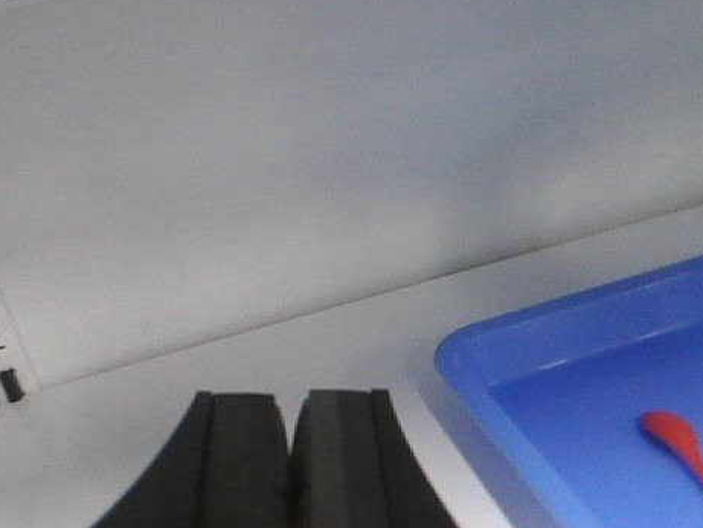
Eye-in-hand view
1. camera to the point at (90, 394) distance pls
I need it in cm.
51.5cm
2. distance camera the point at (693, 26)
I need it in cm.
57.6cm
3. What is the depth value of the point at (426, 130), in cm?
55.1cm
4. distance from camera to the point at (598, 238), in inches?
23.4in
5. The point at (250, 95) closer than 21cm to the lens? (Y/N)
N
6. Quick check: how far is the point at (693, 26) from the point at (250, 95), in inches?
13.0in
